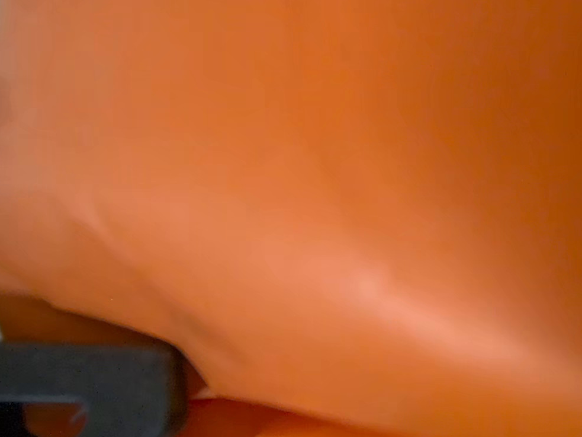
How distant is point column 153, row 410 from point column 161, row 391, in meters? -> 0.003 m
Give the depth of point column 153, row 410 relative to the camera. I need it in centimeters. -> 7.9 cm
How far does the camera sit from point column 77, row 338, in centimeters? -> 9.3 cm
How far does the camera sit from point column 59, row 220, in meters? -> 0.080 m
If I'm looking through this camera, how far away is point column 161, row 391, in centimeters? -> 7.9 cm
